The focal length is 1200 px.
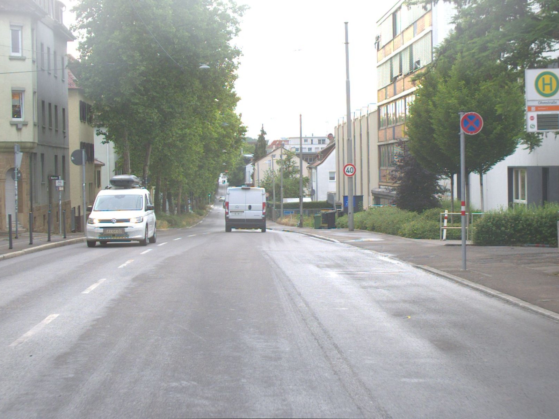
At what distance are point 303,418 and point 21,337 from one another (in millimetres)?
5503

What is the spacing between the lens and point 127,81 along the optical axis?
60.3 metres

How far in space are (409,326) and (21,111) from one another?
47.8m

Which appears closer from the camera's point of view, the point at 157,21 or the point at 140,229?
the point at 140,229

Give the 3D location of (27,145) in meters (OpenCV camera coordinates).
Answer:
(-12.58, -3.17, 59.55)

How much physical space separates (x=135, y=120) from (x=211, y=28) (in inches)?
244

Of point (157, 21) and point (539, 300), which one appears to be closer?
point (539, 300)

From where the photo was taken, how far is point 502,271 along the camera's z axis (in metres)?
22.3

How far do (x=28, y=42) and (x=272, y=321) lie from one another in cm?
4813

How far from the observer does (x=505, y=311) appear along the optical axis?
16.0 m

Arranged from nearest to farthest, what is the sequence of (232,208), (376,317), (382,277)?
(376,317) → (382,277) → (232,208)

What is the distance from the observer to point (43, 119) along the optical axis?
60.3m

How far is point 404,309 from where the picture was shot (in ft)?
51.4

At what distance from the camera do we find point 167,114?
62266 mm

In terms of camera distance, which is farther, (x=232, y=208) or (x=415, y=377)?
(x=232, y=208)

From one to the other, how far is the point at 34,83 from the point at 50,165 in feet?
21.3

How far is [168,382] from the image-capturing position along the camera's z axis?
9594mm

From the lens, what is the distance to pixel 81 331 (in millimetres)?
13285

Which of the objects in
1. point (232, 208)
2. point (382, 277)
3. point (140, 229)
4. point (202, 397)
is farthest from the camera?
point (232, 208)

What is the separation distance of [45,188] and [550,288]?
48.7m

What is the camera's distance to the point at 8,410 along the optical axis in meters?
8.48

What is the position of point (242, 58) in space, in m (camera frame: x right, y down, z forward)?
(-1.94, -7.81, 62.33)

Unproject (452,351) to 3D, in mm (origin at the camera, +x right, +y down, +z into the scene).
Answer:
(1676, 1370, 11641)
